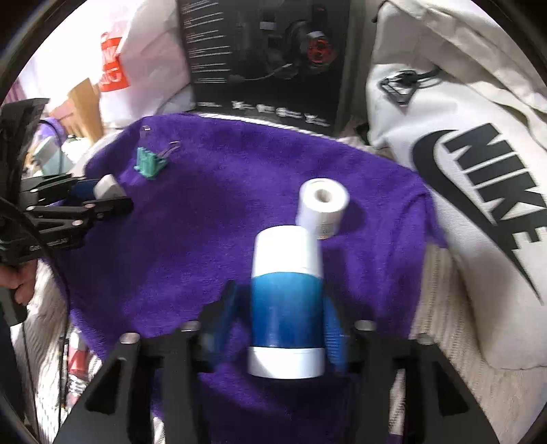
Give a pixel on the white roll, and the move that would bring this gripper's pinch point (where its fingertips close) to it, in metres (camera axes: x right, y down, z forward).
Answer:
(321,208), offset (0.024, -0.050, -0.010)

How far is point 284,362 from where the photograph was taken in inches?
2.88

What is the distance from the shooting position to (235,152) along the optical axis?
18.4cm

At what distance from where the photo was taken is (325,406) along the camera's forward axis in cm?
8.5

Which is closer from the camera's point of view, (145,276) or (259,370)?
(259,370)

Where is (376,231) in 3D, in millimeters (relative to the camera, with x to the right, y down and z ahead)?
(70, -1, 139)

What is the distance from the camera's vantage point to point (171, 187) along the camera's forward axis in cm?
17.4

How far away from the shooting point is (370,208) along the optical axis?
5.84 inches

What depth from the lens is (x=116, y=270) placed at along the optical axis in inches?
5.15

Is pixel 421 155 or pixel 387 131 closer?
pixel 421 155

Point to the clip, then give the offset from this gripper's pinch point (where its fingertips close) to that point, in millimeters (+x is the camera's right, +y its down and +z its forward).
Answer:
(150, 164), offset (-128, -104, 44)

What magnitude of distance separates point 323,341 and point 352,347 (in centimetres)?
2.5

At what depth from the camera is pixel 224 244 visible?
142 millimetres

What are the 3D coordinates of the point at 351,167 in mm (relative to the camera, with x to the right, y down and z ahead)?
(56, -49, 148)

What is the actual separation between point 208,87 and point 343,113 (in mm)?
178

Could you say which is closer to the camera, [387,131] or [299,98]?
[387,131]

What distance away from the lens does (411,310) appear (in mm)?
85

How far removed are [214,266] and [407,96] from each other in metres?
0.20

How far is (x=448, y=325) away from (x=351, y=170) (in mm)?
142
